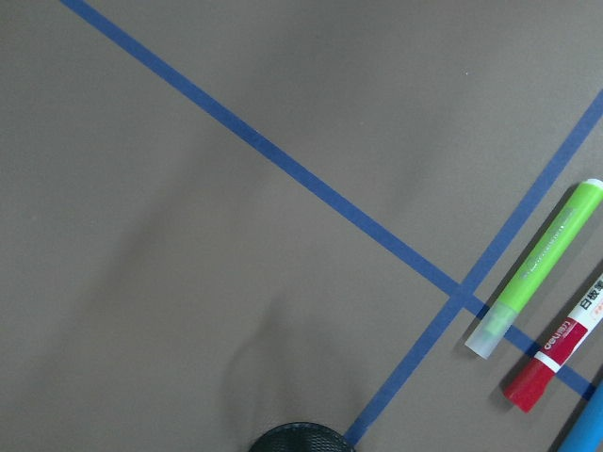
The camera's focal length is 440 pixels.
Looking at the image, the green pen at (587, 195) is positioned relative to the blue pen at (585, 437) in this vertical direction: up.
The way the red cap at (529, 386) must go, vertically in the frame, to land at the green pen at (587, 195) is up.
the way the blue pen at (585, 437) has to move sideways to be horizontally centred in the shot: left.
